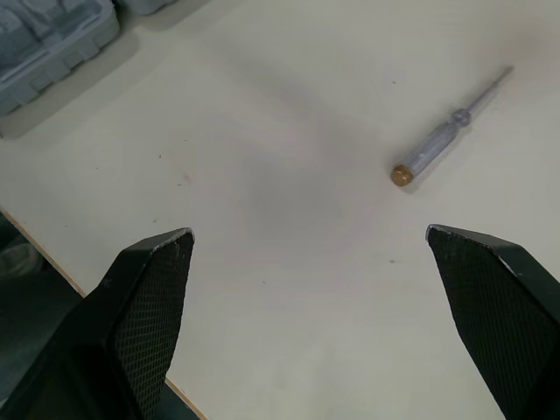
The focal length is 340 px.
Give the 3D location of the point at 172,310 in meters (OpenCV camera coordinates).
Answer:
(-0.027, 0.024, 0.083)

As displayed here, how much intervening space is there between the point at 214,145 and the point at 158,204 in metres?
0.05

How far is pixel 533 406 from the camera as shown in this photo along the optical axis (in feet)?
0.20

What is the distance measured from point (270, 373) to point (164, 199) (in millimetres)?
117

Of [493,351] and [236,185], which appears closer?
[493,351]

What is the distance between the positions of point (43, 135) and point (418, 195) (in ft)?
0.81

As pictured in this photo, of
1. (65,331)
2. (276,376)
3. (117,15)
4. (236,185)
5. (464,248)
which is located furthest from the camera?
(117,15)

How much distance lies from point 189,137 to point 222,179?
38mm

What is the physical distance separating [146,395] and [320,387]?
0.13 m

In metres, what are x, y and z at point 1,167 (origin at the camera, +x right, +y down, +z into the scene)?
(-0.177, -0.026, 0.213)

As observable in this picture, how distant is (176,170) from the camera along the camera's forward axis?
217mm

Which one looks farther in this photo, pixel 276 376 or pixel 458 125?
pixel 458 125

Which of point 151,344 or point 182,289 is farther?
point 182,289

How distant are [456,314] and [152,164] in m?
0.19

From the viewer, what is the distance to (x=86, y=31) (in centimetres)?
22.6

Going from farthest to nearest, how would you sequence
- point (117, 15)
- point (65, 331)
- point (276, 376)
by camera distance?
point (117, 15) > point (276, 376) > point (65, 331)

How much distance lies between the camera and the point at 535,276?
0.218ft

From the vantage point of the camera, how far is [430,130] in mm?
236

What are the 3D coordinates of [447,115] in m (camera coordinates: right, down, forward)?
(0.116, -0.067, 0.241)

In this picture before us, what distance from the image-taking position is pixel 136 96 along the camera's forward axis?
0.768 feet

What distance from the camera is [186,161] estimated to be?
0.721ft

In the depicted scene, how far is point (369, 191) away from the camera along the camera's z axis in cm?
21.8

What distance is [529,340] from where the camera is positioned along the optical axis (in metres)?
0.06
